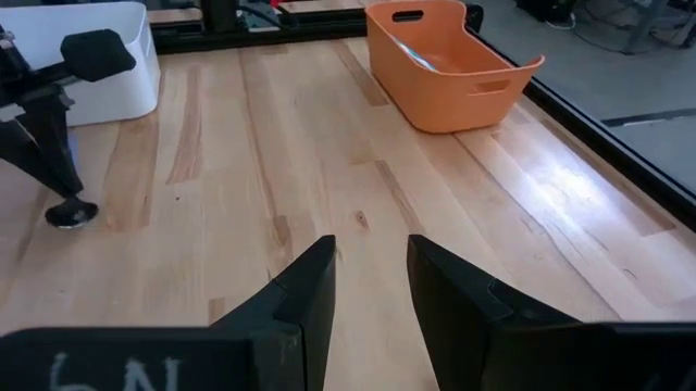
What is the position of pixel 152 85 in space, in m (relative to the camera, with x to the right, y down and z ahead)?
(-0.220, -0.123, 0.400)

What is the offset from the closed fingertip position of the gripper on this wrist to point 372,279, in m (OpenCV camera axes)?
(0.009, 0.046, 0.151)

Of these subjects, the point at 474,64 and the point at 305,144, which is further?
the point at 474,64

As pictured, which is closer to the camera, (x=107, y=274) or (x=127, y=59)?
(x=107, y=274)

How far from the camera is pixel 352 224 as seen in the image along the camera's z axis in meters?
0.30

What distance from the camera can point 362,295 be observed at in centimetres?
25.1

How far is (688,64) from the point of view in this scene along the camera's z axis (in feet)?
8.05

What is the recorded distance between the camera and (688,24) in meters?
2.66

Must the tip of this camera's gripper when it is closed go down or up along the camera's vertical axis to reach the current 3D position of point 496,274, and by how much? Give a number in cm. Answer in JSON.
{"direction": "down", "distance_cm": 4.3}

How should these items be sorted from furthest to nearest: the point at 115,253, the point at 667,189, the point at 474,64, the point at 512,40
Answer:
the point at 512,40
the point at 474,64
the point at 667,189
the point at 115,253

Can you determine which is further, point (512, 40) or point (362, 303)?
point (512, 40)

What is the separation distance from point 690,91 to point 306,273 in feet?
10.23

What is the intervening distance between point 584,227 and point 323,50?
412 millimetres

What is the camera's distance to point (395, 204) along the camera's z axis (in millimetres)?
314

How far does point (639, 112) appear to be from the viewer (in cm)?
202.7

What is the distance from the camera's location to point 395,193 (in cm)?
32.4

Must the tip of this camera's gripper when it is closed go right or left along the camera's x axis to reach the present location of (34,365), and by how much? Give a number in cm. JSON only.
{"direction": "left", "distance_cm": 4.1}

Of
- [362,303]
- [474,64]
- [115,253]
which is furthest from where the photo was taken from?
[474,64]

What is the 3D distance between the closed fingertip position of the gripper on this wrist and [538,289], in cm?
20.7

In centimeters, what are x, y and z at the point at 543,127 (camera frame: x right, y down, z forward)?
(23.0, -7.6, 40.8)

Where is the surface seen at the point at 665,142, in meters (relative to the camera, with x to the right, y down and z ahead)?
(1.681, -0.262, 1.835)

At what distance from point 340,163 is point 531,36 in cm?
306.1

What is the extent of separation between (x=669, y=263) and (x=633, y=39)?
317.7cm

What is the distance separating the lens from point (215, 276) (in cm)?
25.8

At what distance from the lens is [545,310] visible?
6.4 centimetres

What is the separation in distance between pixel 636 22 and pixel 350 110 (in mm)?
3528

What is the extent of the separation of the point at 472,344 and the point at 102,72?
328mm
